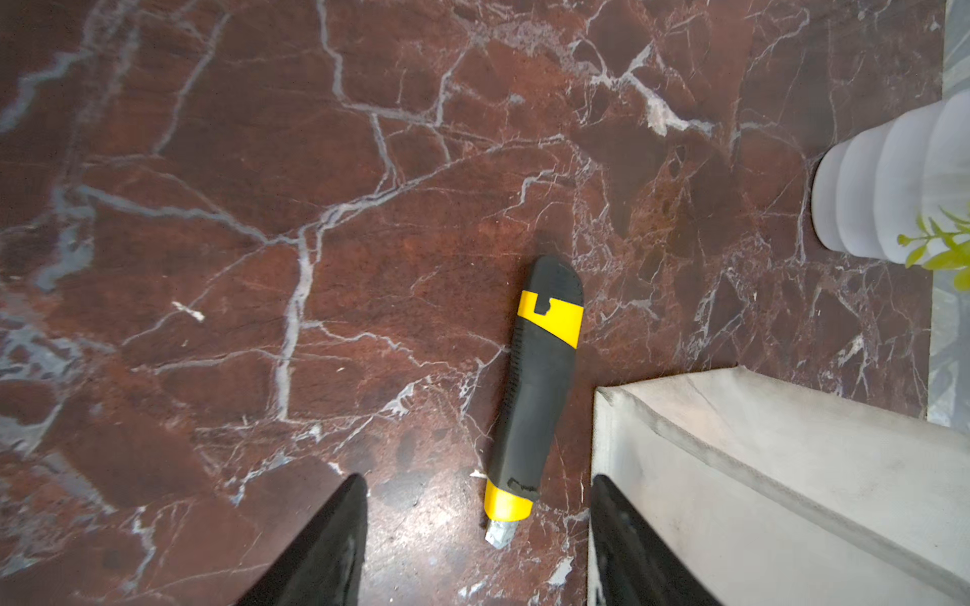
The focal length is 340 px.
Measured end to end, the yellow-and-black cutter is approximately 160 millimetres.
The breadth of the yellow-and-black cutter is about 35 millimetres.
